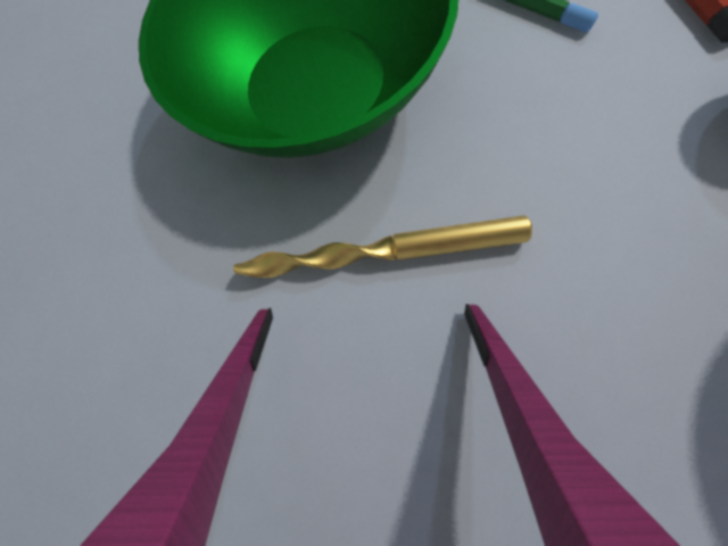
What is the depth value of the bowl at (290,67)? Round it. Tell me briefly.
The depth at the bowl at (290,67) is 6 inches.
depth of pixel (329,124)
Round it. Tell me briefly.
The depth of pixel (329,124) is 6 inches.
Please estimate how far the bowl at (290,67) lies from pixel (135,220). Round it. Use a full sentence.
A string stretched from the bowl at (290,67) to pixel (135,220) would measure 4 inches.
